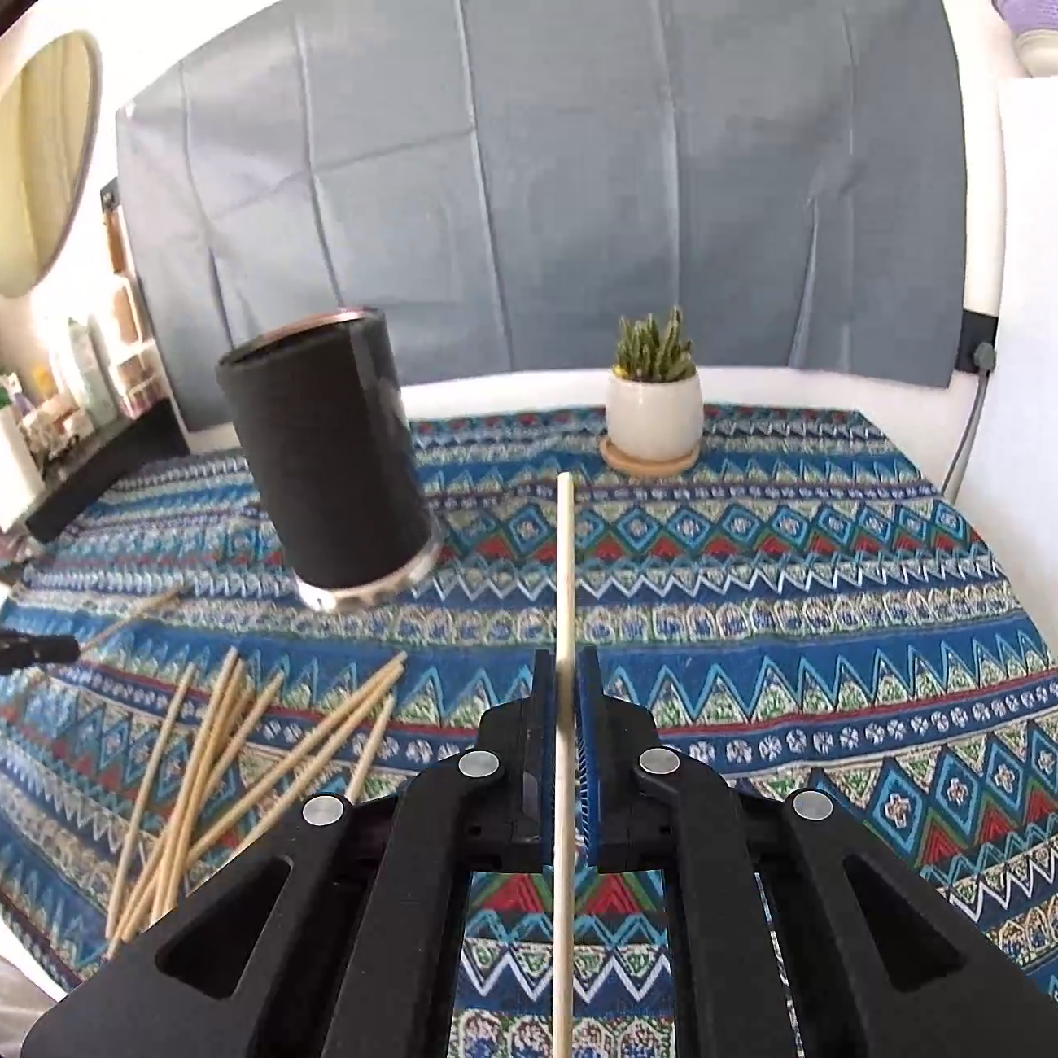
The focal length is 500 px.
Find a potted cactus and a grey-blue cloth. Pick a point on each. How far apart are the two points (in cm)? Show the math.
Potted cactus: pixel (653, 402), depth ≈ 35.2 cm
Grey-blue cloth: pixel (513, 177), depth ≈ 43.2 cm
Gap in the image plane ≈ 30.9 cm
Depth gap = 43.2 - 35.2 = 8.0 cm
Total distance = √(gap in the image plane² + depth gap²) = √(30.9² + 8.0²) = 31.9 cm
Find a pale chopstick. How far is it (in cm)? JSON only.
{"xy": [187, 677], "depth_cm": 25.3}
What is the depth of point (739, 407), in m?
0.47
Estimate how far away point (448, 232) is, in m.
0.47
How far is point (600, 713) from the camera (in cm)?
9.1
